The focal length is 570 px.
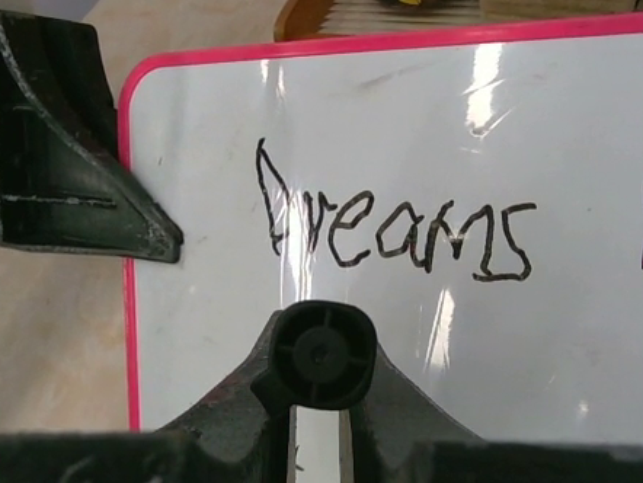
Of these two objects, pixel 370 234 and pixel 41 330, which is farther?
pixel 41 330

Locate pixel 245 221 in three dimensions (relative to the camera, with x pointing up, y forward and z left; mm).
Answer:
(8, 238, 32)

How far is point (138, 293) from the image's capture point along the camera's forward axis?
0.268m

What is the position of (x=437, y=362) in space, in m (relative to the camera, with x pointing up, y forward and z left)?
(-0.044, 0.205, -0.042)

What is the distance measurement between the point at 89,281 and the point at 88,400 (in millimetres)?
99

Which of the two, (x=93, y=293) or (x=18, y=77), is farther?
(x=93, y=293)

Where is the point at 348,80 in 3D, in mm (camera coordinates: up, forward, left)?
(59, 211, -10)

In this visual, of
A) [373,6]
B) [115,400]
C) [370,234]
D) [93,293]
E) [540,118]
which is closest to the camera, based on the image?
[540,118]

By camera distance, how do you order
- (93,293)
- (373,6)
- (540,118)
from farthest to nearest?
(373,6) → (93,293) → (540,118)

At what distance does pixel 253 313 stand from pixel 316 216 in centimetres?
5.1

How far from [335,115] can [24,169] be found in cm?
14.4

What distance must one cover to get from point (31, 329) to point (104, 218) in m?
0.249

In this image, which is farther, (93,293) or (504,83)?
(93,293)

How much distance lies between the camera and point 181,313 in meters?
0.259

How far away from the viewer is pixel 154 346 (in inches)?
10.52

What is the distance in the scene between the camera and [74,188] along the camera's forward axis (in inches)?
10.05

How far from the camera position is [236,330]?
9.67 inches

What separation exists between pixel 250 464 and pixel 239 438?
15mm

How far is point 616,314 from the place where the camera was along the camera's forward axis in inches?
6.96

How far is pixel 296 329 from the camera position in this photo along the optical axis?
94mm

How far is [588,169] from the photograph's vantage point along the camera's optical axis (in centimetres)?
17.7

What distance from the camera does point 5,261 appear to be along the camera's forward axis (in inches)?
19.84

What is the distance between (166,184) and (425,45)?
127mm
